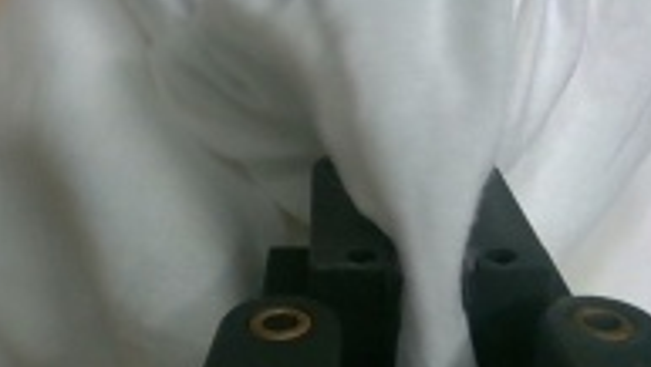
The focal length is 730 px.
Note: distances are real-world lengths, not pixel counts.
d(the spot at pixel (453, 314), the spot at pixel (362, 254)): 0.012 m
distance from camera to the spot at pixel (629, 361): 0.067 m
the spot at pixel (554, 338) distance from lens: 0.070 m
